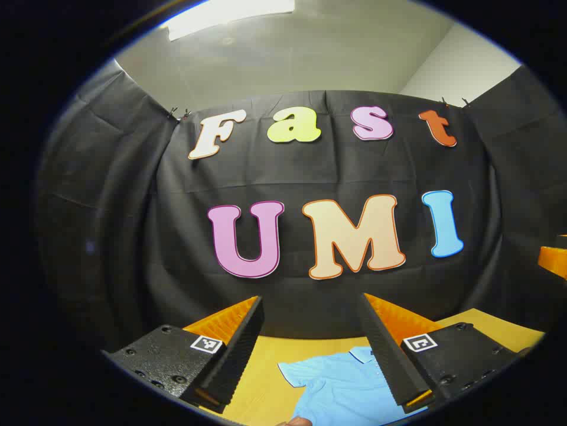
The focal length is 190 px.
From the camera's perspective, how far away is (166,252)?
26.74 inches

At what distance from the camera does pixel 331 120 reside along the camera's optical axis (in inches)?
29.51

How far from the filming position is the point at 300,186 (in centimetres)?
65.9

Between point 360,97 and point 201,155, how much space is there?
2.938ft

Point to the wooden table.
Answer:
(265,361)

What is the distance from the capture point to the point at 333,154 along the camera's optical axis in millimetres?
685

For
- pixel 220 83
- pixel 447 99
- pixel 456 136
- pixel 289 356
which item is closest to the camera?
pixel 289 356

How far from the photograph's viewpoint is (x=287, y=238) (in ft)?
2.012

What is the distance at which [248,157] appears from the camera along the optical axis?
754 millimetres

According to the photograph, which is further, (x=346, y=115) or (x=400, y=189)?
(x=346, y=115)

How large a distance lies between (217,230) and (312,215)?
0.350m

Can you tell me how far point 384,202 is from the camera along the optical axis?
57.2 cm

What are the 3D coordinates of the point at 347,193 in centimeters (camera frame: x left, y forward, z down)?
(-21.9, 61.8, -7.8)

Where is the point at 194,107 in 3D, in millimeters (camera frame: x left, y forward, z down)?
(797, 1236, -990)

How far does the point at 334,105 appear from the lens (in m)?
0.793

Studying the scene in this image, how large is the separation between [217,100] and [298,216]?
53.20 inches

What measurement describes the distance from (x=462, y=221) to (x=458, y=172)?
0.826 feet

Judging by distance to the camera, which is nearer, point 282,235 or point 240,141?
point 282,235

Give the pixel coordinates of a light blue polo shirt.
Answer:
(342, 387)
